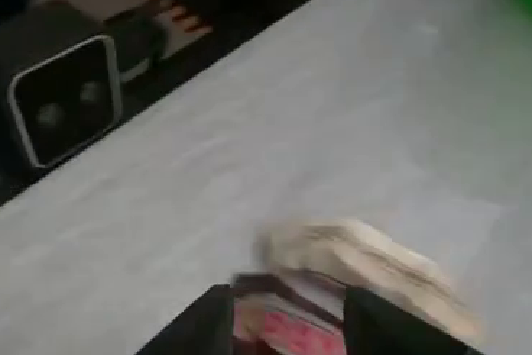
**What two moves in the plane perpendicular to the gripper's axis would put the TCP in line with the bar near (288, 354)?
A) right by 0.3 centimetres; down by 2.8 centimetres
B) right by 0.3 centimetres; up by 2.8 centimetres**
A)

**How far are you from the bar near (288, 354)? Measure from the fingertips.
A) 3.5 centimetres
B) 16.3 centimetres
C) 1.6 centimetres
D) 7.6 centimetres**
A)

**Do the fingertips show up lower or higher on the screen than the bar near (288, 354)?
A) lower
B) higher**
B)

